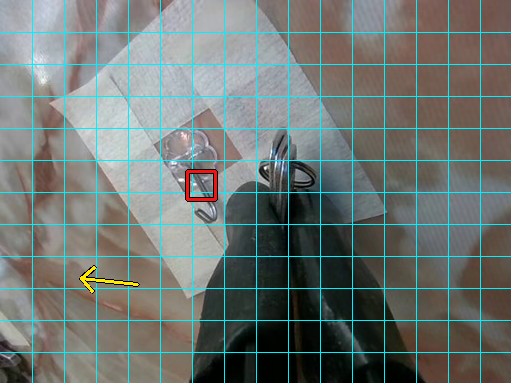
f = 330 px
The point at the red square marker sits 12.9 cm from the camera.
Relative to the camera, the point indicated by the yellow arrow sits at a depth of 19.1 cm.
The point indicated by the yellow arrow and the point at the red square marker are 11.7 cm apart.
